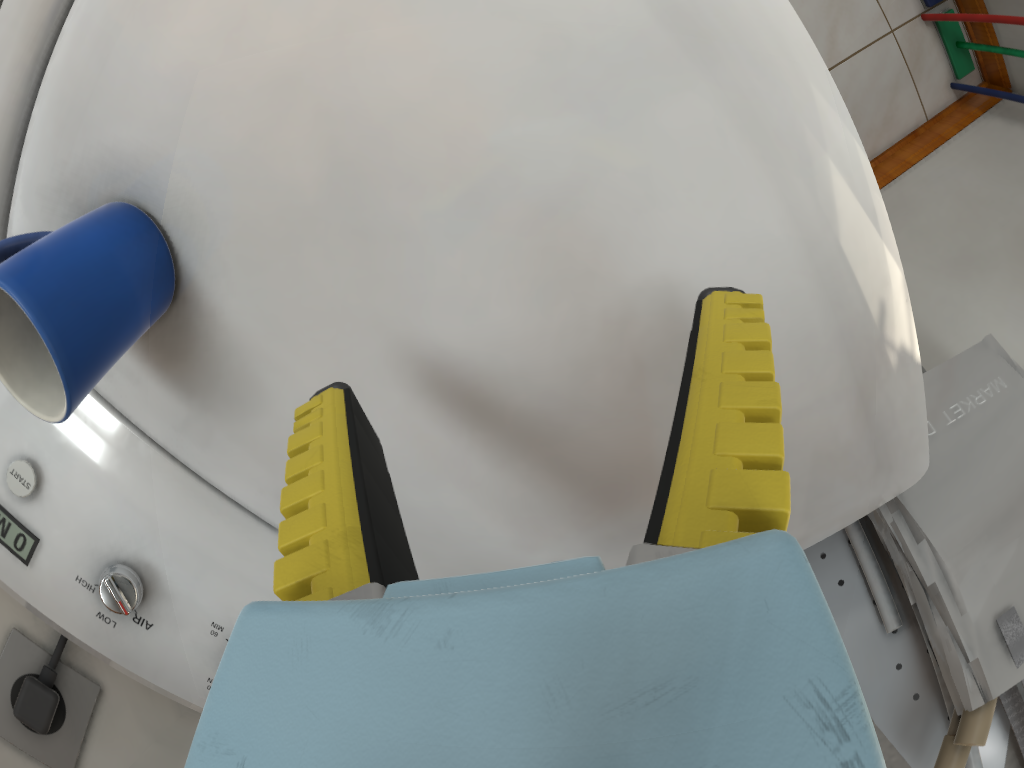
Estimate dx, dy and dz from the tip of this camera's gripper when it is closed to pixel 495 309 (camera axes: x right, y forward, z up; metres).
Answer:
(-0.012, 0.075, 0.032)

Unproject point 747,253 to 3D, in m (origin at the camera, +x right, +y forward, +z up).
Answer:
(0.109, 0.191, 0.061)

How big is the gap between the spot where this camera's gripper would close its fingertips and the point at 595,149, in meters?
0.100

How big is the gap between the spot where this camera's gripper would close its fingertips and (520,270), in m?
0.079

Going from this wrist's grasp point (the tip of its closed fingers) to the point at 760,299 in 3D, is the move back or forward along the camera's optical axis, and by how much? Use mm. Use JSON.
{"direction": "back", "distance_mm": 32}

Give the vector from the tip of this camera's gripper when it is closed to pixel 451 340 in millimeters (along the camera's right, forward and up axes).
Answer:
(-34, 86, 19)

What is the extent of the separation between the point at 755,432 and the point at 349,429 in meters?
0.097

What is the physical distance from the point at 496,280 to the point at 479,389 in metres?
0.064

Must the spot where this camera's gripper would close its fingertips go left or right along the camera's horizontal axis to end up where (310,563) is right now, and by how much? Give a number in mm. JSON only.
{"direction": "left", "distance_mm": 41}

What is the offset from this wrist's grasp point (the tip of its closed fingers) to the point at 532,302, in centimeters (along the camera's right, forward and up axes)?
(0.6, 7.2, 3.5)

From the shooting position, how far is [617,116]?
15.9cm

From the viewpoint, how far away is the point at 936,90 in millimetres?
719

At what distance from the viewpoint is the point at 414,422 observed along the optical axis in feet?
0.855

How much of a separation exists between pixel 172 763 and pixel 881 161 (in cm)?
179.7

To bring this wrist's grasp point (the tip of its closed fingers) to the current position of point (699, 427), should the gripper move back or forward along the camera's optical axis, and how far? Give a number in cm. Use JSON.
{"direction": "back", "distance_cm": 6.2}

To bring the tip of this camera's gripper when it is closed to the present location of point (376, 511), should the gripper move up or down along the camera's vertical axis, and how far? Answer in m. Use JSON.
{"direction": "down", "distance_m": 0.030}

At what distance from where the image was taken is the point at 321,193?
0.181m

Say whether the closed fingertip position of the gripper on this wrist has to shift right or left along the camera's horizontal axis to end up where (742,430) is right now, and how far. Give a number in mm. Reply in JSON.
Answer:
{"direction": "right", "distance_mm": 36}

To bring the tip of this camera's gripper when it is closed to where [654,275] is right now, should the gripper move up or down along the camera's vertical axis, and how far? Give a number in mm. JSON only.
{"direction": "up", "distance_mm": 47}

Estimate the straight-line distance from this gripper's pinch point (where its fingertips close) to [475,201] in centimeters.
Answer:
8.8
